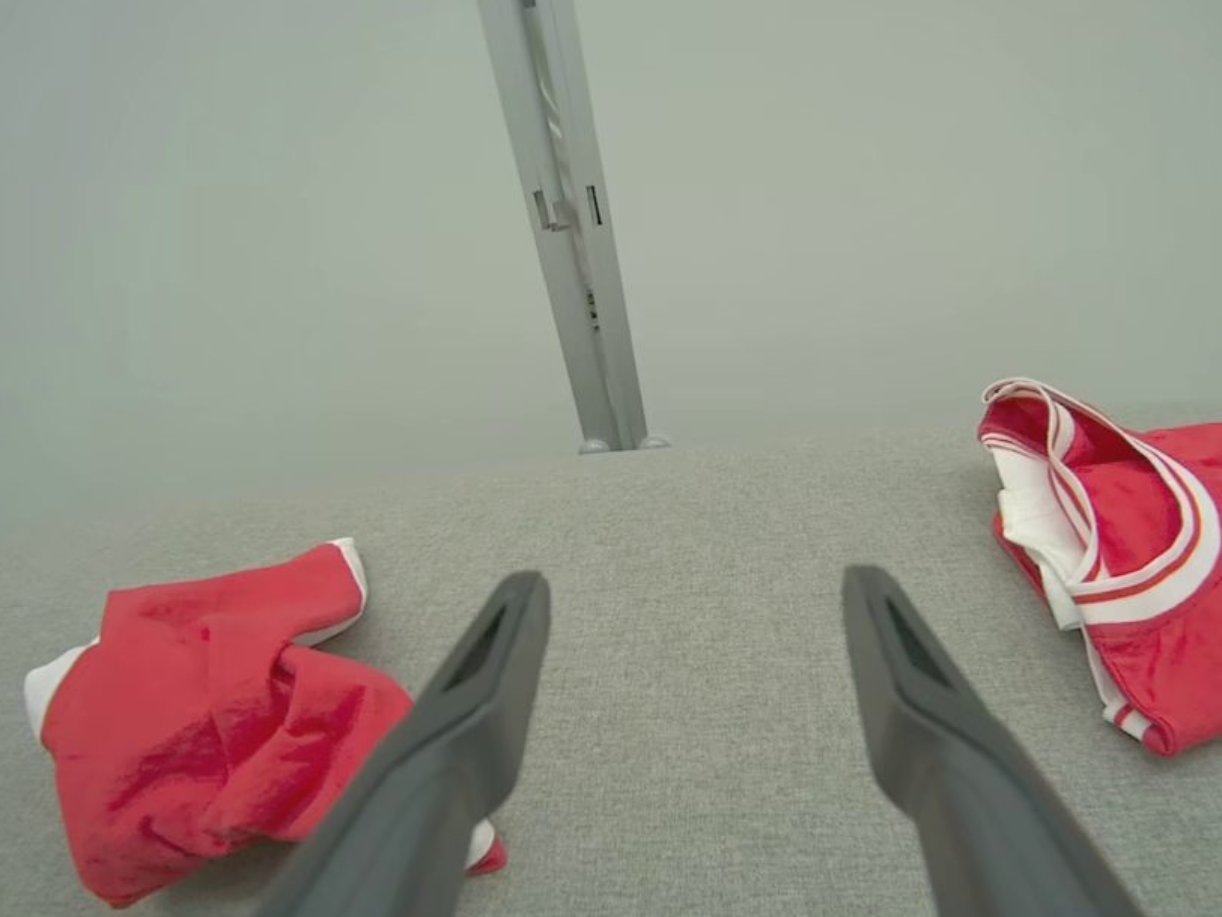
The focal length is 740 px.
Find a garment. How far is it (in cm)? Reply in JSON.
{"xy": [209, 728], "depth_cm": 24.7}
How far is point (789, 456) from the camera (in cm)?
47.7
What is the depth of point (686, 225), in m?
0.698
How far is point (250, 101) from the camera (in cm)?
68.4
